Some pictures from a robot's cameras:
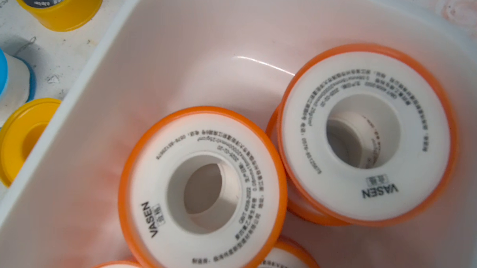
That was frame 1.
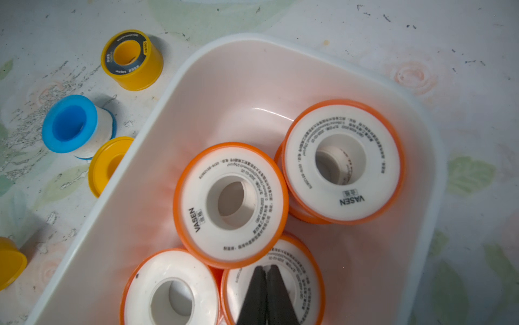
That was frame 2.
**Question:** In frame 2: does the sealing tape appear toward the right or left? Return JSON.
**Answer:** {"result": "right"}

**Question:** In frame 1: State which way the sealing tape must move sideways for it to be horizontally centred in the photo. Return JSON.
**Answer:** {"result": "left"}

